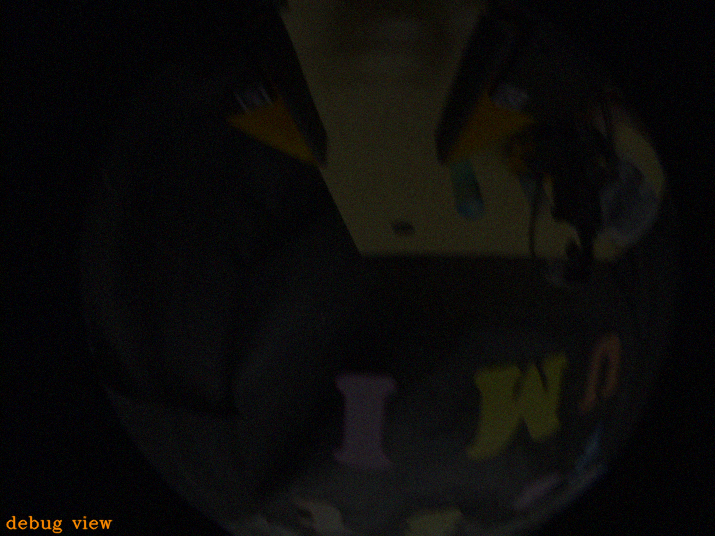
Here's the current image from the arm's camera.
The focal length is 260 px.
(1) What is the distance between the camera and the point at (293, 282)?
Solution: roughly 83.8 centimetres
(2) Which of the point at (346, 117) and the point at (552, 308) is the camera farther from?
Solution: the point at (552, 308)
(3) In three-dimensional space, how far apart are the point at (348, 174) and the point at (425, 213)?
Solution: roughly 21.7 centimetres
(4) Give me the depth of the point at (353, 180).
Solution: roughly 51.1 centimetres
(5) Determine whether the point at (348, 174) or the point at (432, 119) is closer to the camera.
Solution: the point at (432, 119)
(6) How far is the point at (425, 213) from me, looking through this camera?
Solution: roughly 59.2 centimetres
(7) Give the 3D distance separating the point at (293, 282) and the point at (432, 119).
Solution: roughly 68.0 centimetres
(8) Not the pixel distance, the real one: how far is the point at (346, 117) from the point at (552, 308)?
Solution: roughly 81.8 centimetres
